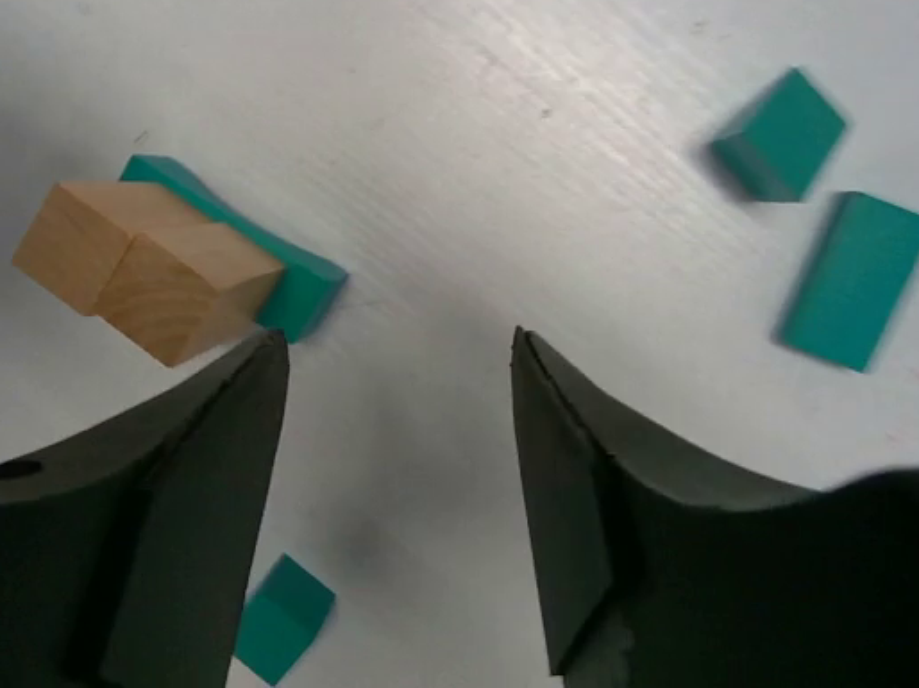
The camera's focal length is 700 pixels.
(1) In a horizontally flipped copy of this photo, which side of the teal-green block at pixel 775,147 would the tan block at pixel 186,290 be on: left or right?
Solution: right
(2) If the image were spun a whole turn in its own plane, would the teal block at pixel 875,242 lie to the left or right of the tan block at pixel 186,290?
Solution: right
(3) If the photo were rotated a quarter turn counterclockwise, would the teal block at pixel 875,242 end up nearer the top or bottom?
Solution: top
(4) Suppose the image is mirrored top-to-bottom; is the teal-green block at pixel 775,147 then positioned higher in it than the tan block at pixel 186,290?
Solution: no
